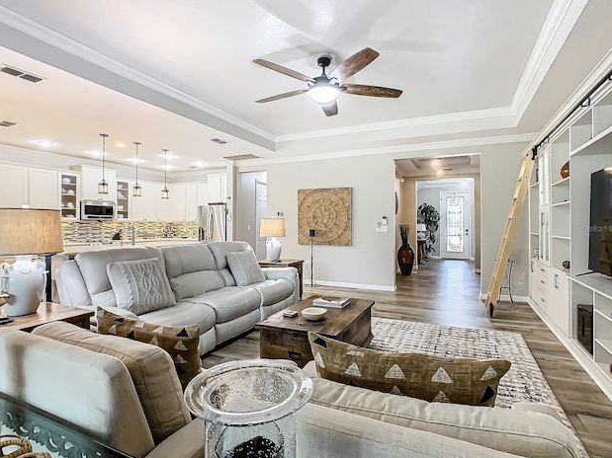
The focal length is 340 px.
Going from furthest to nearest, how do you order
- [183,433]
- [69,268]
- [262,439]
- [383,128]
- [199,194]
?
1. [199,194]
2. [383,128]
3. [69,268]
4. [183,433]
5. [262,439]

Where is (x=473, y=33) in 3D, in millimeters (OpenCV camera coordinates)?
(1430, -1681, 2918)

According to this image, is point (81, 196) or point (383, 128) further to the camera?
point (81, 196)

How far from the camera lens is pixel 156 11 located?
2.58m

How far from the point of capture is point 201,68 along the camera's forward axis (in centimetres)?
355

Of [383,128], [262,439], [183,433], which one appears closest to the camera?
[262,439]

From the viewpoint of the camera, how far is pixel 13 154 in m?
6.03

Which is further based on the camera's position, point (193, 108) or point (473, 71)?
point (193, 108)

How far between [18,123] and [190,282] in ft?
11.5

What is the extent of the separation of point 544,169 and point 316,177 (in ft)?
12.2

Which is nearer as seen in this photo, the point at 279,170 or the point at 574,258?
the point at 574,258

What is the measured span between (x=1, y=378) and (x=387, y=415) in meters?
1.21

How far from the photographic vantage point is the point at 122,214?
313 inches

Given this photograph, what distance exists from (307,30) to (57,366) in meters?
2.92

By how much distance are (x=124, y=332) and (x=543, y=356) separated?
347cm

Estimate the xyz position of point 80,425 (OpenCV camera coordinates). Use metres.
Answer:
(-0.61, 0.54, 0.92)

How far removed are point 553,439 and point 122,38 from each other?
3748 millimetres

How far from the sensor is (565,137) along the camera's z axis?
12.7ft

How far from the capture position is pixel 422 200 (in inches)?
487

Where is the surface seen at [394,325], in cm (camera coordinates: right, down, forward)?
(105, 114, 402)

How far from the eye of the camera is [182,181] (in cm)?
900

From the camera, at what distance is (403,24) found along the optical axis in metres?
2.79

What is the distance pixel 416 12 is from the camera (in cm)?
263
